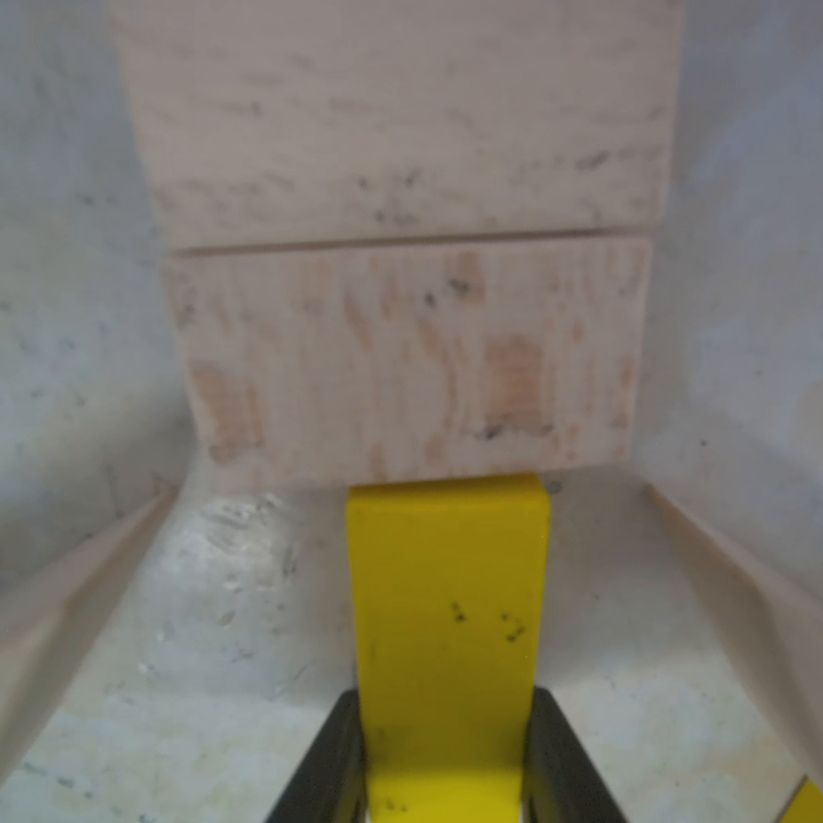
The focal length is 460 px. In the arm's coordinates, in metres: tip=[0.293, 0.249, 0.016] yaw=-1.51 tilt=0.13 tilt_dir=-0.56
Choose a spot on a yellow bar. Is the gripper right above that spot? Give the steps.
Yellow bar: at (446, 544)
Going straight down, the gripper lands at: (452, 687)
Offset right in the image ≈ -0.002 m
Offset up in the image ≈ 0.041 m
Image right, in the arm's axes = (cos(yaw), sin(yaw)) = (cos(-1.51), sin(-1.51)) = (0.061, -0.998)
Image up, in the arm's axes = (-sin(yaw), cos(yaw)) = (0.998, 0.061)
Move = offset right × image right + offset up × image up = -0.002 × (0.061, -0.998) + 0.041 × (0.998, 0.061) = (0.041, 0.004) m
New position = tip + move = (0.293, 0.249) + (0.041, 0.004) = (0.334, 0.253) m
Length of the move = √(0.041² + 0.004²) = 0.041 m
Lined up (within 0.02 m)? 0.041 ≥ 0.02, so no
